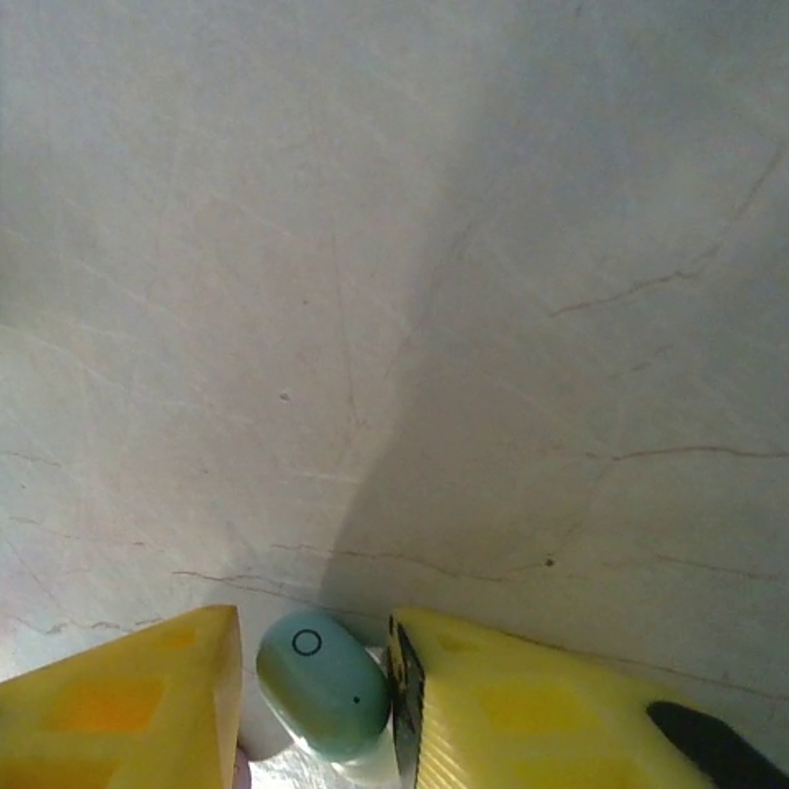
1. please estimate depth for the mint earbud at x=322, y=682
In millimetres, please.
About 85 millimetres
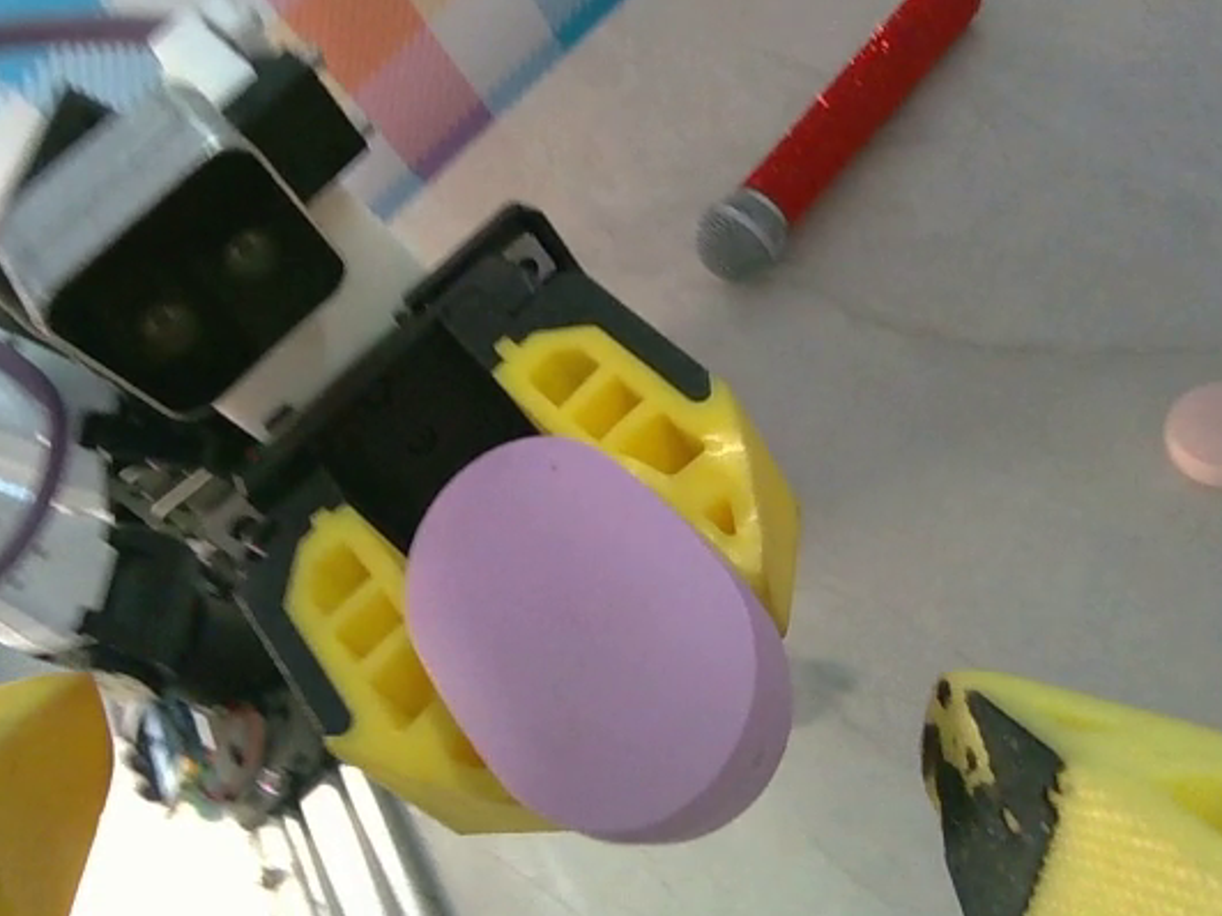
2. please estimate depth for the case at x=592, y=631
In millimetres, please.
About 116 millimetres
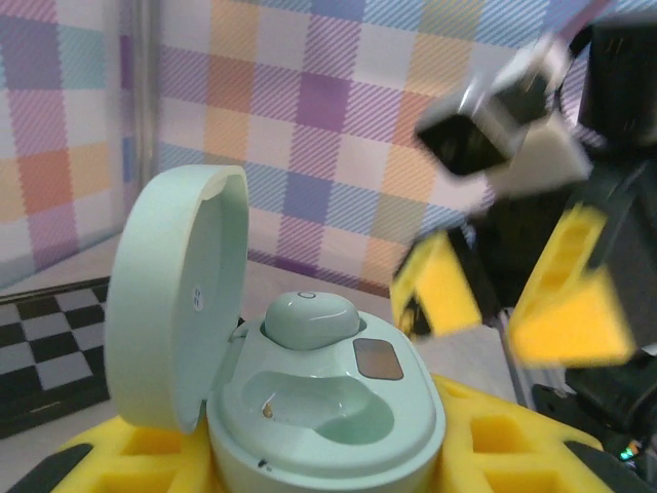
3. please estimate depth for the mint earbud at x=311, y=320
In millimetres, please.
About 80 millimetres
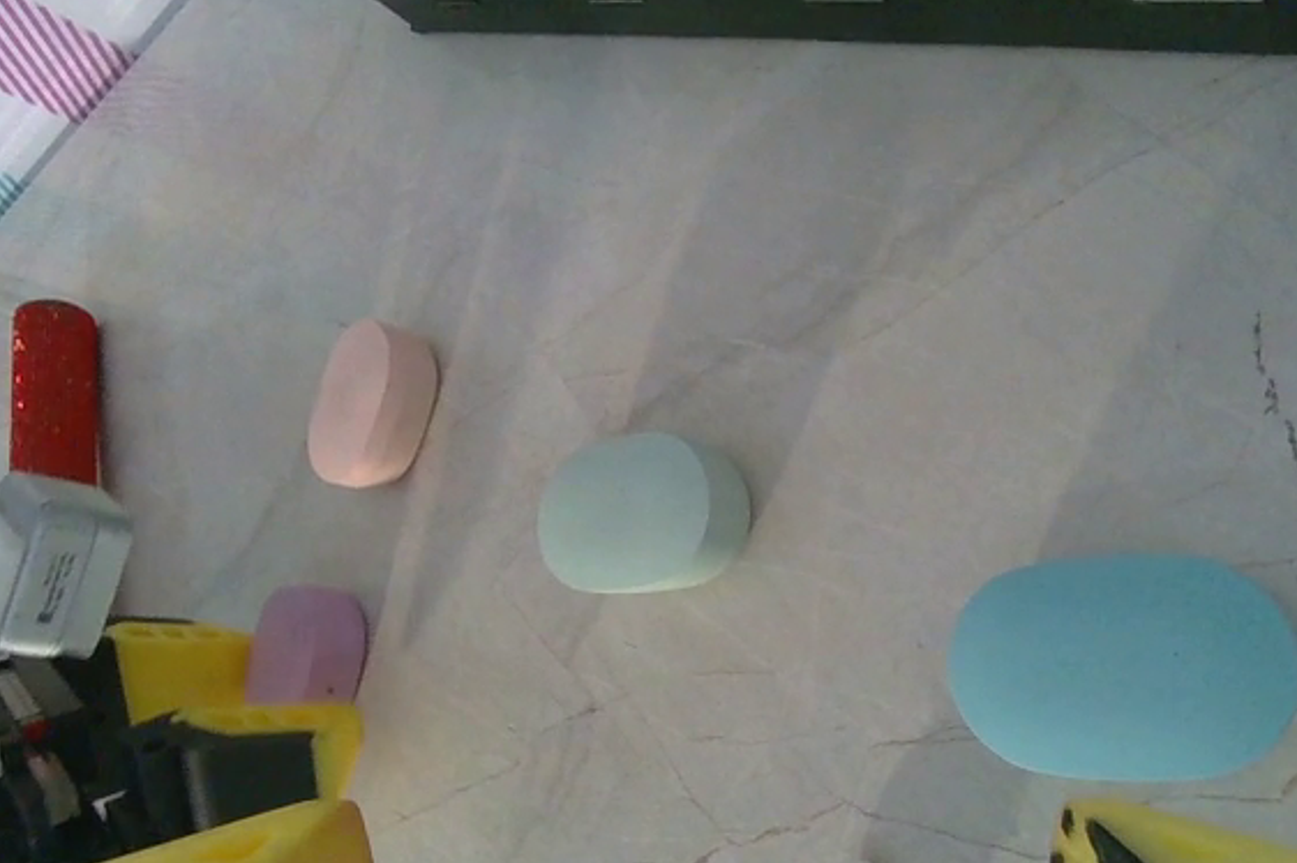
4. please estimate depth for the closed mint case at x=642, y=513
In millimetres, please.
About 230 millimetres
